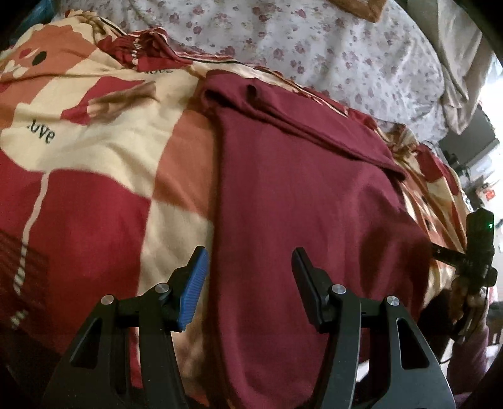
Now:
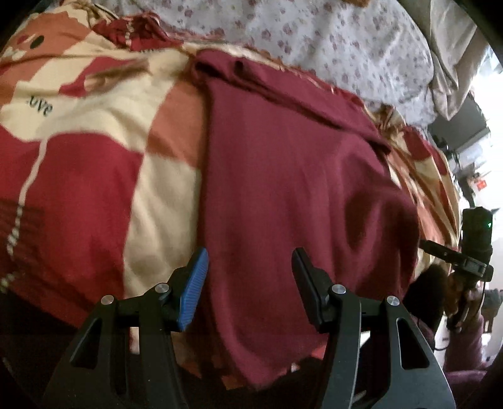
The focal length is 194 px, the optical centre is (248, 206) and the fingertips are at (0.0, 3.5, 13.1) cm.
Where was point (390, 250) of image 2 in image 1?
[403, 284]
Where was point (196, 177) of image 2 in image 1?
[208, 230]
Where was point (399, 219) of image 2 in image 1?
[413, 253]
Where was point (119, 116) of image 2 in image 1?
[123, 154]
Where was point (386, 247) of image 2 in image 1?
[400, 282]
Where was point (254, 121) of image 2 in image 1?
[269, 159]
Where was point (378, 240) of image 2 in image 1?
[393, 277]
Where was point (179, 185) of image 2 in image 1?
[189, 236]
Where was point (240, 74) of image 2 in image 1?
[253, 102]
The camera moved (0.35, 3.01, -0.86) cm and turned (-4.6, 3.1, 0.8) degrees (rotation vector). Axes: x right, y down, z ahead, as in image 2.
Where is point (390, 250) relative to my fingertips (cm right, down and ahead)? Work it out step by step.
Match in image 1: (403, 284)
Lens distortion: too large to triangulate
Estimated depth ≈ 18.8 cm
Right of the camera ≈ 17.5 cm
Down from the camera ≈ 5.5 cm
From the fingertips = (right, down, depth) - fingertips = (17.5, 5.5, 18.8) - (0.0, 3.5, 13.1) = (17.5, 2.0, 5.7) cm
Would closing now pinch that exact spot? no
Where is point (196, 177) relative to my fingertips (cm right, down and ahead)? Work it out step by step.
Match in image 1: (208, 230)
Lens distortion: small
Corrected for the turn = (208, 230) rotated by (4.6, -3.1, -0.8) degrees = (197, 215)
Disparity in y = 215 - 177 = 38 px
Pixels from centre = 215 - 206 = 9 px
Depth = (focal length × move down - pixels from centre × move ahead) / disparity = (194 × 3.01 - 9 × (-0.86)) / 38 = (583.94 - (-7.74)) / 38 = 591.68 / 38 = 15.6 cm
Right of the camera = (x - centre x) × depth / focal length = (196 - 248) × 15.6 / 194 = -4.2 cm
Down from the camera = (y - centre y) × depth / focal length = (177 - 206) × 15.6 / 194 = -2.3 cm
From the fingertips = (right, down, depth) - fingertips = (-4.2, -2.3, 15.6) - (0.0, 3.5, 13.1) = (-4.2, -5.8, 2.5) cm
Would closing now pinch that exact spot? no
